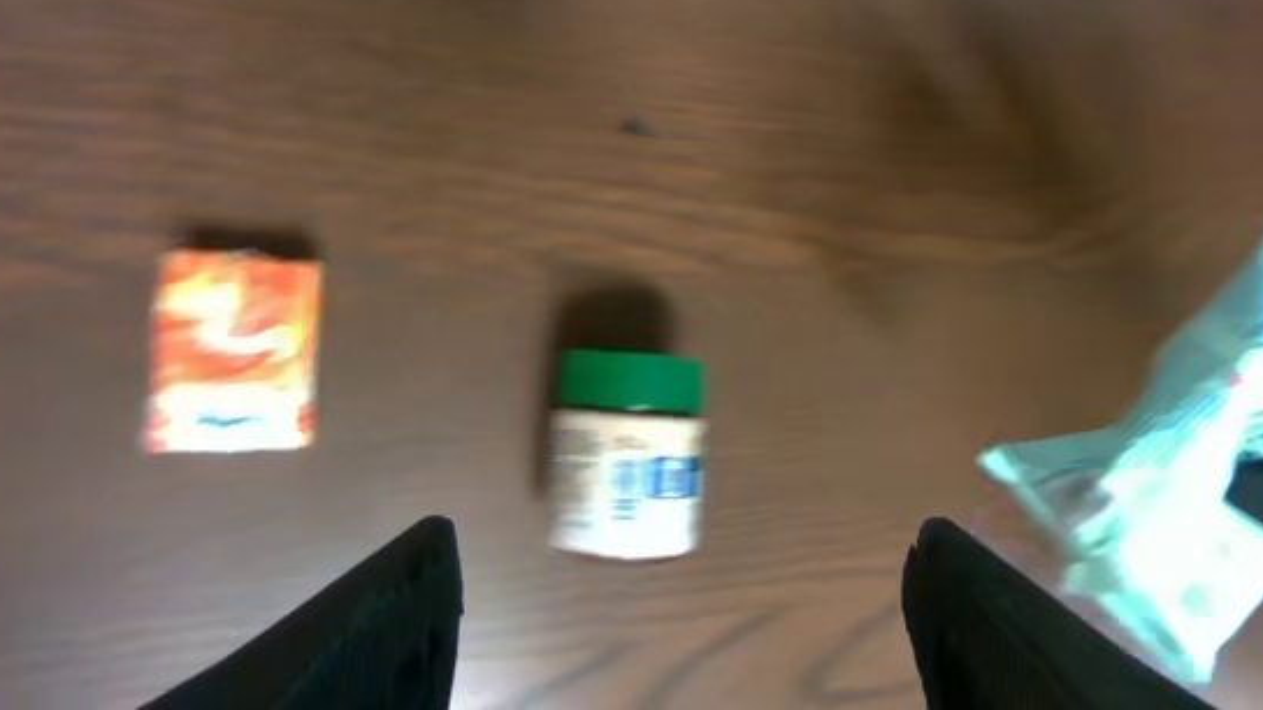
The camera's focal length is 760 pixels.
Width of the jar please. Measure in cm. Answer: 6.4 cm.
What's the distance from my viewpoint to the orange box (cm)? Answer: 28.4 cm.
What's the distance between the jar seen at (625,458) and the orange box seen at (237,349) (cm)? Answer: 15.4 cm.
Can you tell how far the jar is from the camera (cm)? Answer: 30.3 cm.
